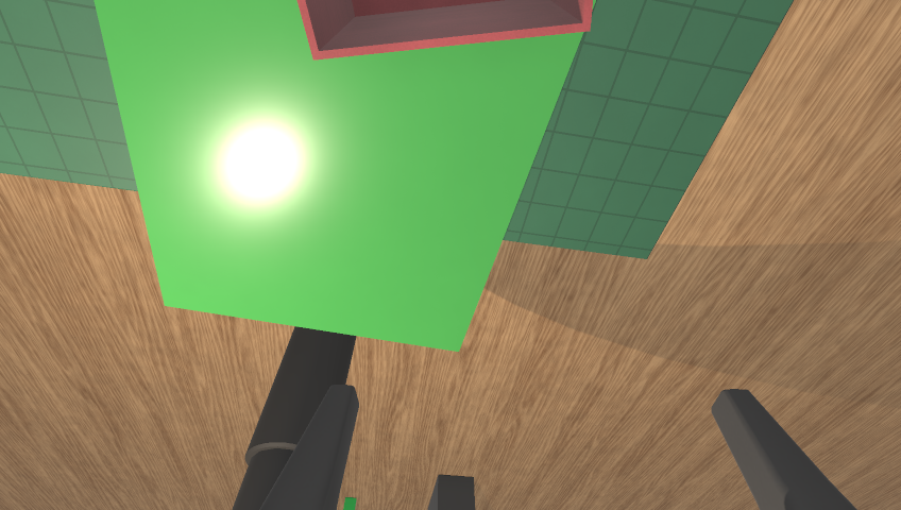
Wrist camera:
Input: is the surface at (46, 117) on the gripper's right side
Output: no
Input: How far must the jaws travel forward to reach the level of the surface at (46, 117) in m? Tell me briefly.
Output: About 0.177 m, forward only.
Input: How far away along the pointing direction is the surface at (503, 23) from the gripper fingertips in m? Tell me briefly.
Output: 0.119 m from the fingertips.
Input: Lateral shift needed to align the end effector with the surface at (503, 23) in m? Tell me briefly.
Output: Looks like 0.006 m to the left.
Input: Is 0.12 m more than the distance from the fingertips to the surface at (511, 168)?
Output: no
